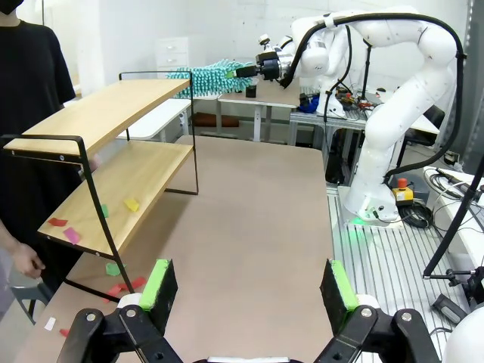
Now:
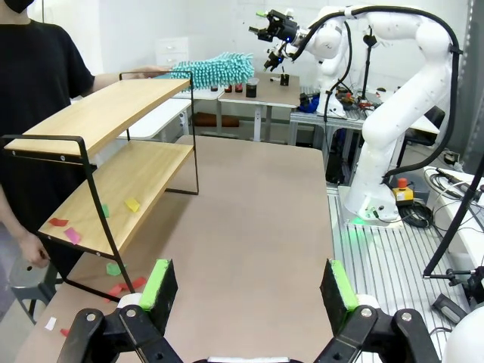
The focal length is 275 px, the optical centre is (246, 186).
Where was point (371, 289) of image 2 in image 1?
[371, 289]
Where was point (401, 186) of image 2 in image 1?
[401, 186]
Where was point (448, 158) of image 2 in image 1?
[448, 158]
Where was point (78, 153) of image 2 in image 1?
[77, 152]
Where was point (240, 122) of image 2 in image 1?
[239, 122]
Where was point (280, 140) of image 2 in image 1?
[280, 140]
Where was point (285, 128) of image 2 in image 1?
[285, 128]
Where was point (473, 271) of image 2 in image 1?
[473, 272]
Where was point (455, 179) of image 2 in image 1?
[455, 179]
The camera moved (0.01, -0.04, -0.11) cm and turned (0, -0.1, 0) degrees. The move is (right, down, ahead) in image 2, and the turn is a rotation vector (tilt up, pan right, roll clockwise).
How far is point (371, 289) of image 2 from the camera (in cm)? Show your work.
Same point in image 1: (371, 289)
Lens distortion: too large to triangulate
Depth ≈ 70.0 cm
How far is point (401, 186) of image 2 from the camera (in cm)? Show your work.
Same point in image 1: (401, 186)
Lens distortion: too large to triangulate
Depth ≈ 99.1 cm
